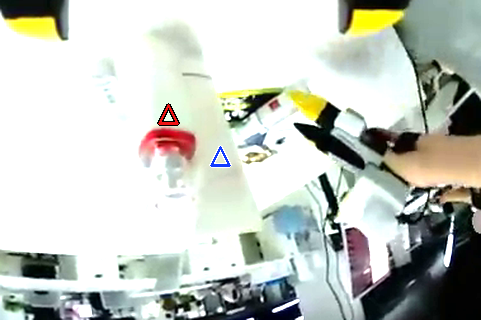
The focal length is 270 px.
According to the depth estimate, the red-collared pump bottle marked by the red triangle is 18.6 cm from the camera.
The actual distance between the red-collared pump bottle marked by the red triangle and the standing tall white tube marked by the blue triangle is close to 5.8 cm.
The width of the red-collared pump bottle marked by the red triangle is 4.2 cm.
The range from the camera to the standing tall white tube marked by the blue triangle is 21.8 cm.
